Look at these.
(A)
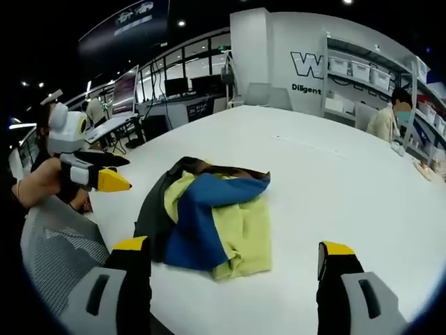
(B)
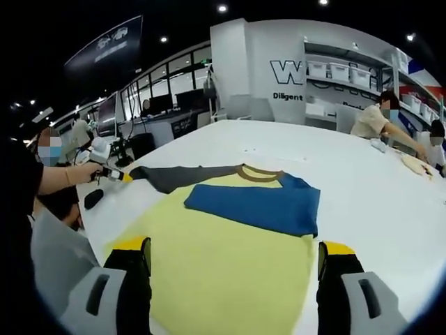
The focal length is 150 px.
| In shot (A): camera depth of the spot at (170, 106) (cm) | 201.0 |
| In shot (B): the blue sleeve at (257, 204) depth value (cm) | 30.5 |
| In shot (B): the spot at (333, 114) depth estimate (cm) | 174.8 |
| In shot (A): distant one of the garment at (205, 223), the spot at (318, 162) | spot at (318, 162) |
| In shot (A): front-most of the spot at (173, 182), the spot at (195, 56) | spot at (173, 182) |
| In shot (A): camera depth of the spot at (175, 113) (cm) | 205.3 |
